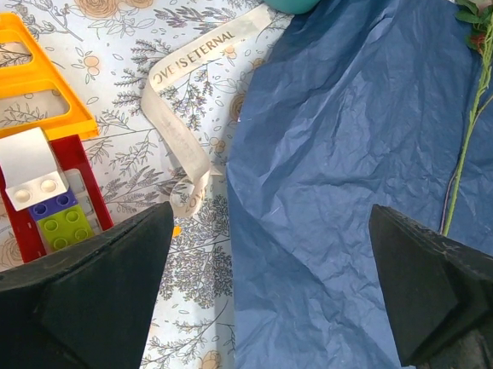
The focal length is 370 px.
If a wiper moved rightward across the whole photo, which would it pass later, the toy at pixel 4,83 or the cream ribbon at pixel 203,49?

the cream ribbon

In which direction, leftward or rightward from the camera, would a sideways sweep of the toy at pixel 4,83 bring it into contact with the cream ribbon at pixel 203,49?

rightward

